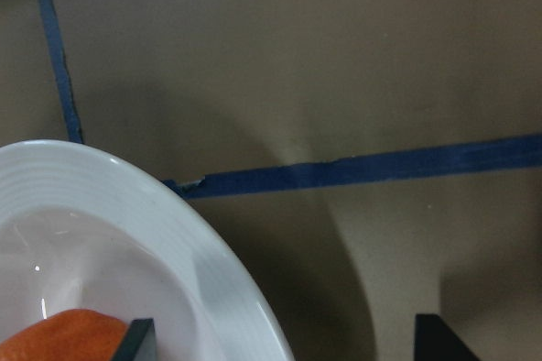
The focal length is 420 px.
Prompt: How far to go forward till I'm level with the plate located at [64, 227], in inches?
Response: 1.6

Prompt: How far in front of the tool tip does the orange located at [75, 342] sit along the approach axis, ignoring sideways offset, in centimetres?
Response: 2.2

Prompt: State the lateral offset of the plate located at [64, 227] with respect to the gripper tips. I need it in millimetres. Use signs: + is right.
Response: -99

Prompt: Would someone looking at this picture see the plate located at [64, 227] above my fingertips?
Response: yes

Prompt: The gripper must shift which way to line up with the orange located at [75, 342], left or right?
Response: left

